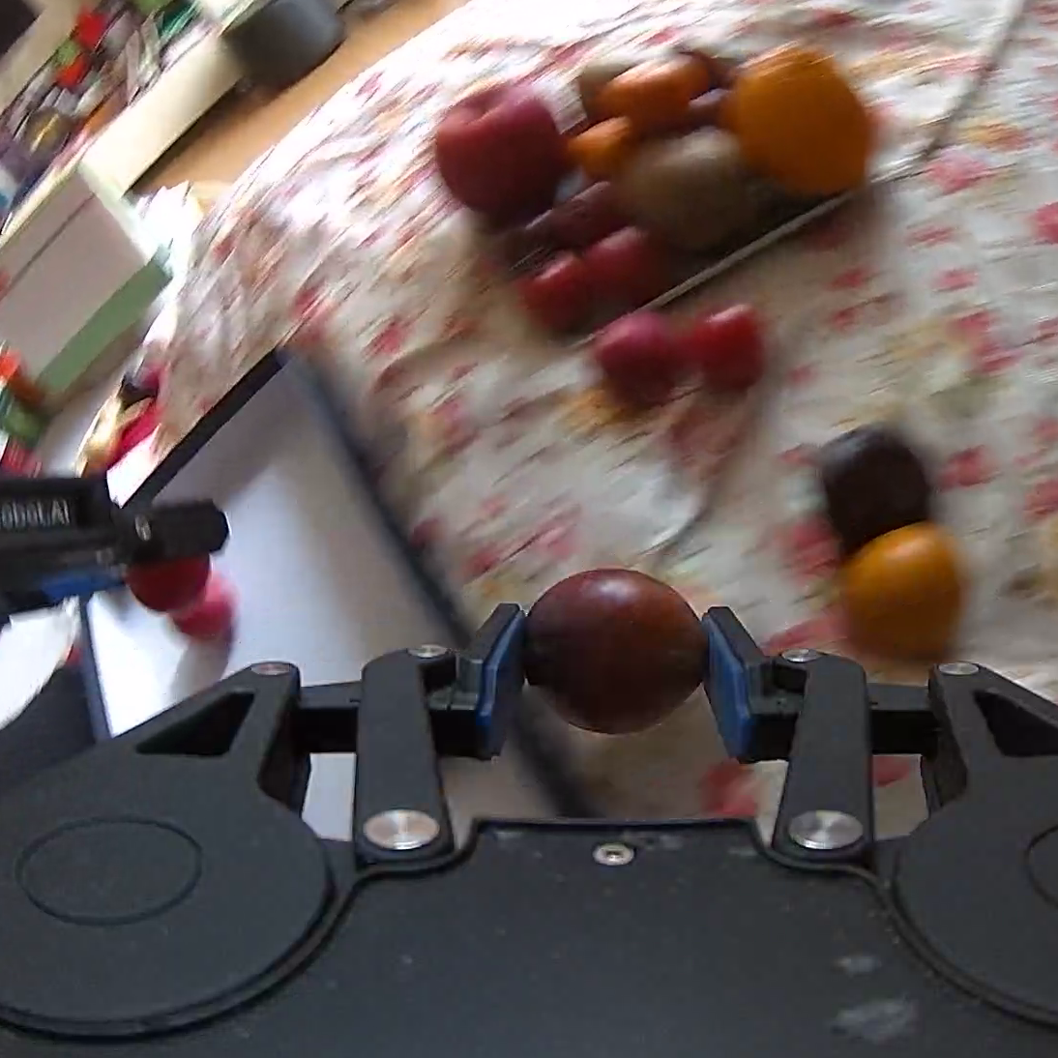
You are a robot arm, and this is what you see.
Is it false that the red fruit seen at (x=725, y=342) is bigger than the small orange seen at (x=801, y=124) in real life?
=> yes
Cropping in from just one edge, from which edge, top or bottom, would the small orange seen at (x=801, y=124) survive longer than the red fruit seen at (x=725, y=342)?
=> bottom
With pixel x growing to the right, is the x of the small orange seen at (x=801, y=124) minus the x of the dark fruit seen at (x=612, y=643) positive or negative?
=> positive
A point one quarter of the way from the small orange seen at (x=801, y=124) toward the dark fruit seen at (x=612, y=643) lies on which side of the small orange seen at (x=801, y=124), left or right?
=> left
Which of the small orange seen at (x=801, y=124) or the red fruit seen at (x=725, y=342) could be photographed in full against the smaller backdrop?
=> the red fruit
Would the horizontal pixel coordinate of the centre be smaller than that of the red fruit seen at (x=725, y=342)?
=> yes
